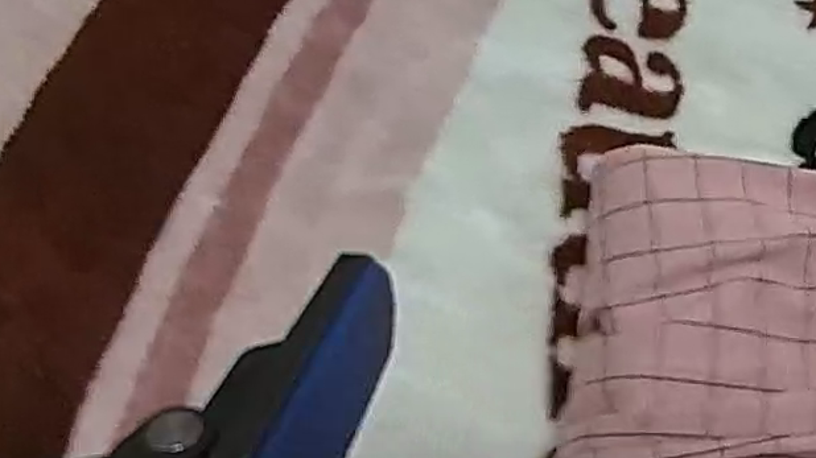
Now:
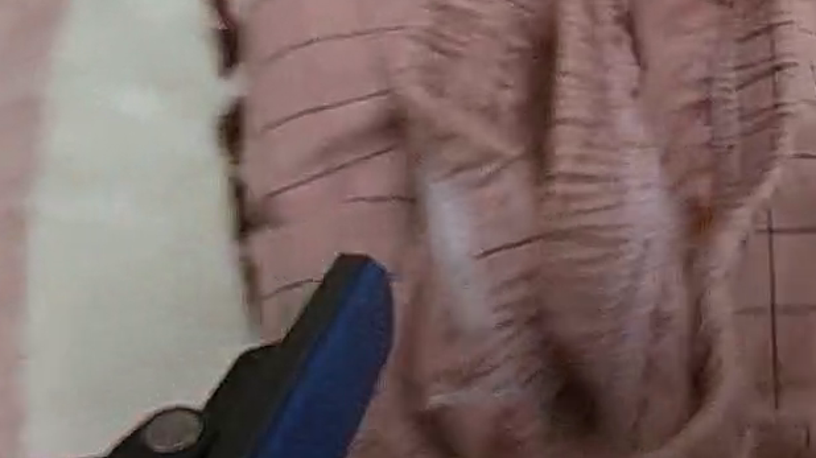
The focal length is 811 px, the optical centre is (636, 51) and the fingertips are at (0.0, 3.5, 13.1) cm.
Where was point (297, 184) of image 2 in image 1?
[628, 303]
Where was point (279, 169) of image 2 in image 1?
[614, 290]
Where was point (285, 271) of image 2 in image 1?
[600, 370]
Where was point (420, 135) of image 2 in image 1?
[730, 279]
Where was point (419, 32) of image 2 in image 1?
[740, 205]
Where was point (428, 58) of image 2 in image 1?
[744, 225]
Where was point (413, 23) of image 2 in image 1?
[737, 198]
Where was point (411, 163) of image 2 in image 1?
[721, 299]
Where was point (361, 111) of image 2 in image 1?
[688, 256]
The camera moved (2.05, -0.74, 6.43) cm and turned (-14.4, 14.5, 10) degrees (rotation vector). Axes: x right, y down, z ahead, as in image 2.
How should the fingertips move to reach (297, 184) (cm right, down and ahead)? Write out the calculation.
Same point in image 1: (628, 303)
Lens distortion: too large to triangulate
Depth ≈ 16.6 cm
Right of the camera ≈ -7.5 cm
Down from the camera ≈ 2.9 cm
From the fingertips = (right, down, depth) − fingertips = (-7.5, 2.9, 16.6) − (0.0, 3.5, 13.1) = (-7.5, -0.6, 3.5) cm
Would the fingertips close on that exact spot? no
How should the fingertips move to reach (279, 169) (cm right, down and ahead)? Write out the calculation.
Same point in image 1: (614, 290)
Lens distortion: too large to triangulate
Depth ≈ 16.8 cm
Right of the camera ≈ -8.0 cm
Down from the camera ≈ 2.6 cm
From the fingertips = (right, down, depth) − fingertips = (-8.0, 2.6, 16.8) − (0.0, 3.5, 13.1) = (-8.0, -0.9, 3.7) cm
Would the fingertips close on that exact spot? no
